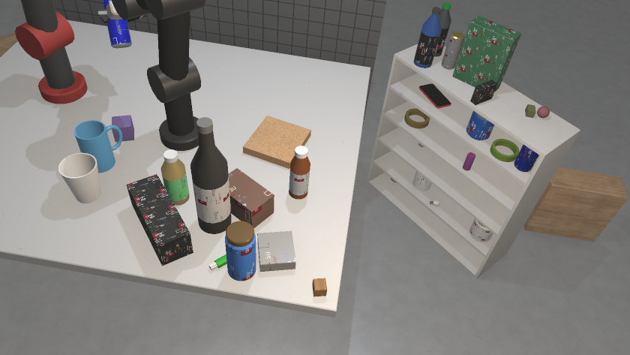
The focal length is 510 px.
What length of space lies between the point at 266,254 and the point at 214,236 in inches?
5.57

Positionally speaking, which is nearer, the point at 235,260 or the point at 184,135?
the point at 235,260

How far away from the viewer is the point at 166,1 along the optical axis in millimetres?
989

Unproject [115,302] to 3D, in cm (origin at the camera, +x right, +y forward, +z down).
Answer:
(-75.5, 192.1, 47.3)

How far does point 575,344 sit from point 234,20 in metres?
1.736

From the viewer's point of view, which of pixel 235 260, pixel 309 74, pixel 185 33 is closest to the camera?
pixel 235 260

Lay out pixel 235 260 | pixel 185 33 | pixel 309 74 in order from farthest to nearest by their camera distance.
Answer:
pixel 309 74
pixel 185 33
pixel 235 260

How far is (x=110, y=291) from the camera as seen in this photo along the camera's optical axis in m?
1.952

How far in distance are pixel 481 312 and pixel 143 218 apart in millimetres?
1453

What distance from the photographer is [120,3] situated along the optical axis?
109.2 cm

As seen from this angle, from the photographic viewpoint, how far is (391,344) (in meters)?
1.885

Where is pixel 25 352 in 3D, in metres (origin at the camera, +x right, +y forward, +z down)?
(-1.003, 1.768, 0.606)

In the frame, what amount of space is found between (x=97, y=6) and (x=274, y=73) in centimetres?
63.8

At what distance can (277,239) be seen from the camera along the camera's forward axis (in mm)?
1130

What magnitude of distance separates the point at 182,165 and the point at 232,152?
216 mm

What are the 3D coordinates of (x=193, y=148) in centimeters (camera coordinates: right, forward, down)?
(-32.3, 134.4, -7.7)

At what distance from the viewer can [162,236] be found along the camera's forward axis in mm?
1058

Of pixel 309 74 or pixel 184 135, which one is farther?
pixel 309 74

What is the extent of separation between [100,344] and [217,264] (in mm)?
990

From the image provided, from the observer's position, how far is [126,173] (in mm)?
1270

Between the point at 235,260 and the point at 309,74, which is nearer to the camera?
the point at 235,260

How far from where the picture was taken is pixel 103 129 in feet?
4.074

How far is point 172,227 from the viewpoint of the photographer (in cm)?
107.6
